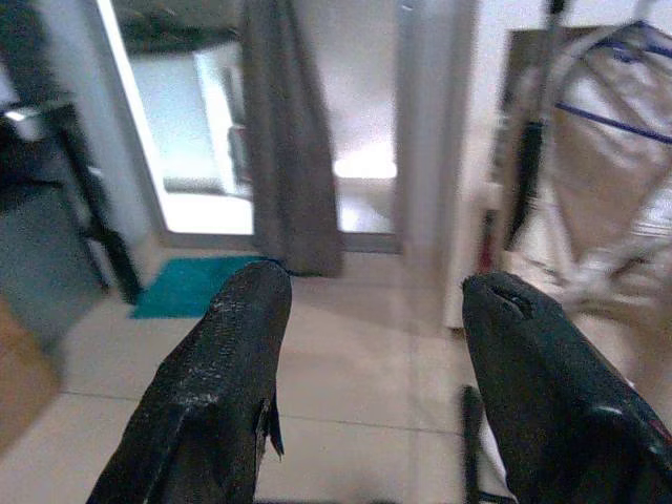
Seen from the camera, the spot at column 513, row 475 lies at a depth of 7.6 cm.
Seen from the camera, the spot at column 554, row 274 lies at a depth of 54.9 cm.
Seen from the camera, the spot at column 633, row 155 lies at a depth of 46.6 cm.
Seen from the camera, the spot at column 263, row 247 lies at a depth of 133.6 cm.
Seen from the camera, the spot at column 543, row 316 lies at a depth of 7.6 cm.
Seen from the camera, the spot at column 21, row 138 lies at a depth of 95.0 cm.
